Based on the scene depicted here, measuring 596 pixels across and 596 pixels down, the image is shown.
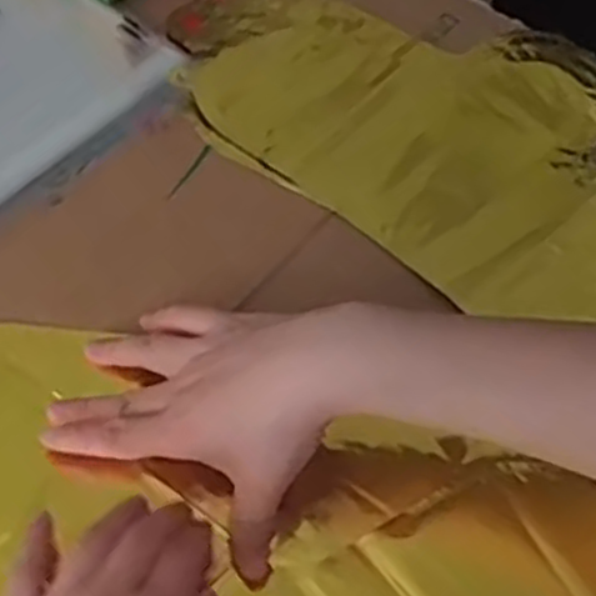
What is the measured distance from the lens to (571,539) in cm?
43.6

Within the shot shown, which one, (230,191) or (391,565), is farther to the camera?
(230,191)

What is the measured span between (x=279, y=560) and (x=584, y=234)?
0.860 ft

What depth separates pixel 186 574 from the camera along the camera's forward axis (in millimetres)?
386

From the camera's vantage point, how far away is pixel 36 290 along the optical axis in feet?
1.634

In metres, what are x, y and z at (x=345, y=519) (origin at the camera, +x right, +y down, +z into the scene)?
(0.022, 0.105, 0.439)

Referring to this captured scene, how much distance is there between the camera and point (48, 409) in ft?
1.486

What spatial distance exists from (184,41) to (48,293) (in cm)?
19.9

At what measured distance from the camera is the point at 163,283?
0.501 m

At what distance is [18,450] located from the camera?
44.1 cm

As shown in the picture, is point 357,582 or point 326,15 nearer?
point 357,582

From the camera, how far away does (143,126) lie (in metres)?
0.554

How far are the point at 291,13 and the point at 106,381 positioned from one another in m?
0.291

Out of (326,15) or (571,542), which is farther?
(326,15)

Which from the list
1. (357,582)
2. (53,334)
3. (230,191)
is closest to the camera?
(357,582)

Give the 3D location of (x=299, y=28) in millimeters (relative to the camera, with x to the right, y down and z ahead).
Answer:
(1, -180, 605)

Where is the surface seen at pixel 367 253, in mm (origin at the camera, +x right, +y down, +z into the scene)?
(39, -25, 511)

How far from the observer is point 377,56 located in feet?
1.945

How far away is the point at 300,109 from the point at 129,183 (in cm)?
12.1

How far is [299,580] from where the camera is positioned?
0.419 metres

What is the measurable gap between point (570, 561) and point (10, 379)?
0.285 meters

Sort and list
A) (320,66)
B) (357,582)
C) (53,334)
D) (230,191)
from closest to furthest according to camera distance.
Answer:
(357,582) < (53,334) < (230,191) < (320,66)

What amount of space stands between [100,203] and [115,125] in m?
0.055
